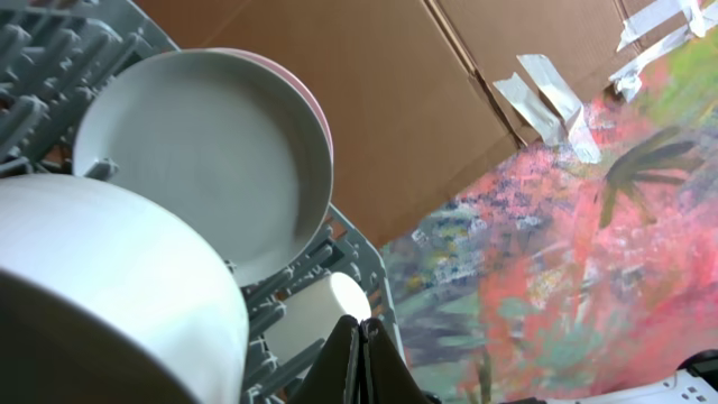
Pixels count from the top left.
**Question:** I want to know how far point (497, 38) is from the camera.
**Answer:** approx. 0.748 m

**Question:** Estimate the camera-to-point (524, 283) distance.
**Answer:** approx. 1.028 m

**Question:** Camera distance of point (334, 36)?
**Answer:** approx. 0.719 m

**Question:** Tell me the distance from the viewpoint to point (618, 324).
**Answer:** approx. 1.116 m

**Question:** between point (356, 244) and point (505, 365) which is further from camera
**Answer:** point (505, 365)

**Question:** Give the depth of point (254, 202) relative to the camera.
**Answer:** approx. 0.307 m

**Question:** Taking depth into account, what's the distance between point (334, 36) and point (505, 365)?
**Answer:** approx. 1.065 m

